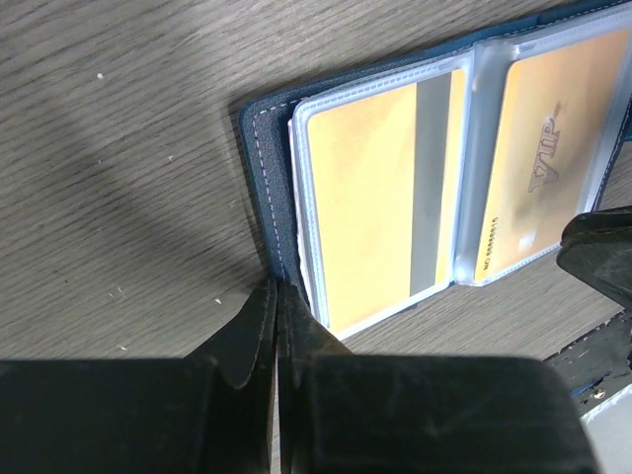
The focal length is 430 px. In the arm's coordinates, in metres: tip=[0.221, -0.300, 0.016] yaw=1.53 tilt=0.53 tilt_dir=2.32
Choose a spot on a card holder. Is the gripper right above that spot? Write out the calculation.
Card holder: at (376, 183)
Spot straight below the gripper: (270, 286)
Offset right in the image: about 0.032 m
Offset up in the image: about 0.038 m
Image right, in the arm's axes = (cos(yaw), sin(yaw)) = (cos(1.53), sin(1.53)) = (0.041, 0.999)
Image up, in the arm's axes = (-sin(yaw), cos(yaw)) = (-0.999, 0.041)
Move = offset right * image right + offset up * image up = 0.032 * (0.041, 0.999) + 0.038 * (-0.999, 0.041) = (-0.037, 0.034) m
New position = tip + move = (0.221, -0.300) + (-0.037, 0.034) = (0.184, -0.266) m
Length of the move = sqrt((-0.037)^2 + 0.034^2) = 0.050 m
Lined up (within 0.02 m)? 0.050 >= 0.02, so no
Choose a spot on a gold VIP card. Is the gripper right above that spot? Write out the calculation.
Gold VIP card: at (560, 81)
Spot straight below the gripper: (270, 286)
Offset right in the image: about 0.096 m
Offset up in the image: about 0.067 m
Image right, in the arm's axes = (cos(yaw), sin(yaw)) = (cos(1.53), sin(1.53)) = (0.041, 0.999)
Image up, in the arm's axes = (-sin(yaw), cos(yaw)) = (-0.999, 0.041)
Move = offset right * image right + offset up * image up = 0.096 * (0.041, 0.999) + 0.067 * (-0.999, 0.041) = (-0.063, 0.099) m
New position = tip + move = (0.221, -0.300) + (-0.063, 0.099) = (0.158, -0.201) m
Length of the move = sqrt((-0.063)^2 + 0.099^2) = 0.117 m
Lined up (within 0.02 m)? 0.117 >= 0.02, so no
